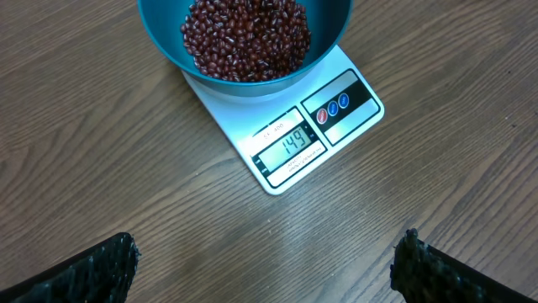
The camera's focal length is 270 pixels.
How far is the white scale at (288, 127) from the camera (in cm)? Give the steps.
Physical span ≈ 14.9 cm
Opposite edges: (228, 136), (343, 53)
Apparent span = √((343 - 228)² + (136 - 53)²) = 142 px
Distance = focal length · physical span / apparent span = 270 · 14.9 / 142 = 28.3 cm
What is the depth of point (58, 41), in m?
0.308
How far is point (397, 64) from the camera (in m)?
0.312
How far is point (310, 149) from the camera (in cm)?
27.3
